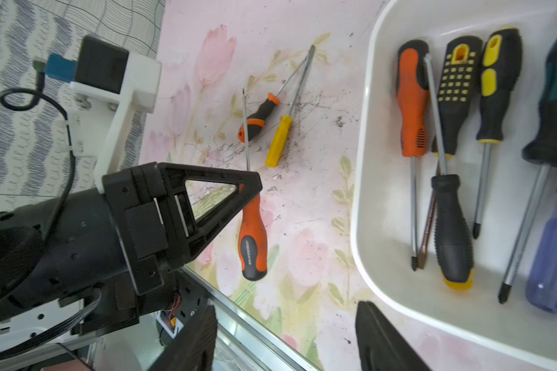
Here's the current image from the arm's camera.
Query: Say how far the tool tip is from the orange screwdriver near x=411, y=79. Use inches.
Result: The orange screwdriver near x=411, y=79 is 8.5 in away.
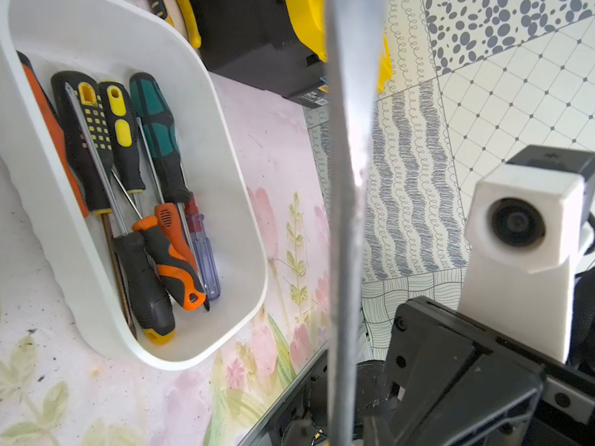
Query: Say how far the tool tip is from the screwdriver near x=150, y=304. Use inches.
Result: The screwdriver near x=150, y=304 is 8.7 in away.
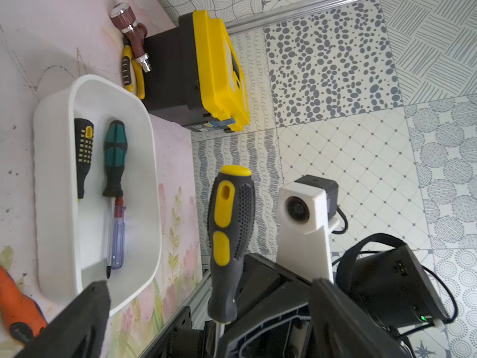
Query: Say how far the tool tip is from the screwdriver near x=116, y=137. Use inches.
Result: The screwdriver near x=116, y=137 is 12.1 in away.
